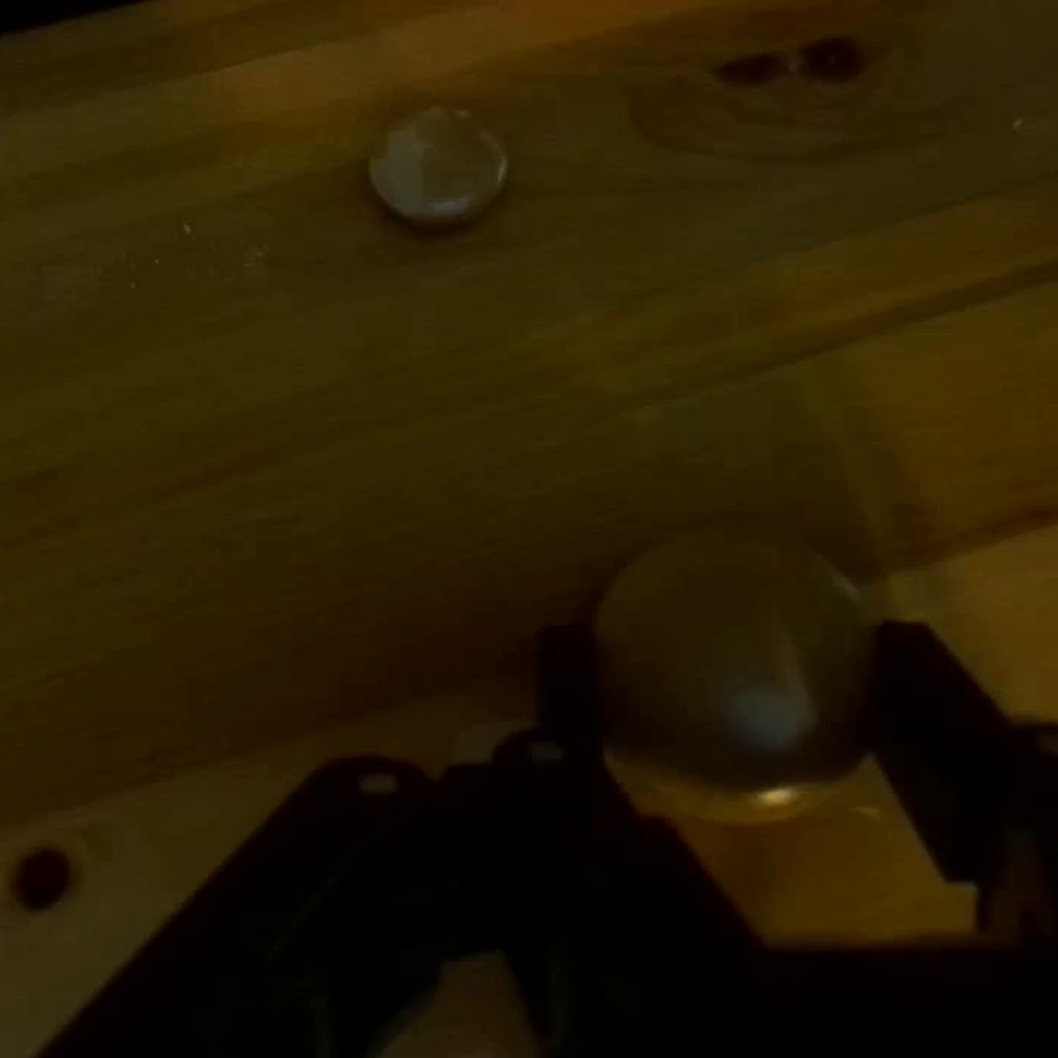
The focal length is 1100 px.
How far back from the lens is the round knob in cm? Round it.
About 16 cm from the camera.
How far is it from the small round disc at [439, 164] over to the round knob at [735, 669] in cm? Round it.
I get 25 cm.
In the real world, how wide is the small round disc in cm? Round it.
Around 4 cm, I'd say.
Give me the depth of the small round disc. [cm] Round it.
The small round disc sits about 36 cm away.
